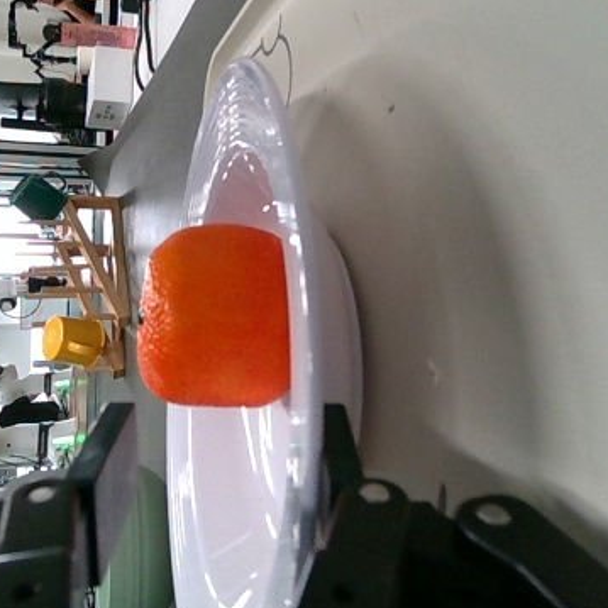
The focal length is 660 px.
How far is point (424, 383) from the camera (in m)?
0.17
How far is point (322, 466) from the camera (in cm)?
13.2
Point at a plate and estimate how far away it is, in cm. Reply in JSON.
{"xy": [243, 466], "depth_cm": 27.1}
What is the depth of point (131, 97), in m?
1.08
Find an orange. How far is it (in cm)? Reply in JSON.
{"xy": [214, 341], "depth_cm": 20.6}
